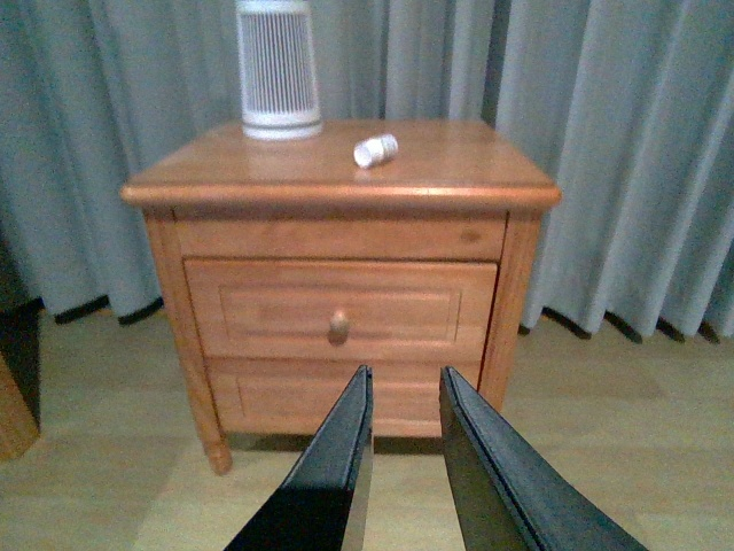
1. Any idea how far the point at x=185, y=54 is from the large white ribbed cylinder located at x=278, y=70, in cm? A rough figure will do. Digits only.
34
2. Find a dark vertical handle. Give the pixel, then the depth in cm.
Not found
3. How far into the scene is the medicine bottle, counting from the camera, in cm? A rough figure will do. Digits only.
54
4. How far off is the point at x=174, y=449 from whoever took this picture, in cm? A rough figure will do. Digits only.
81
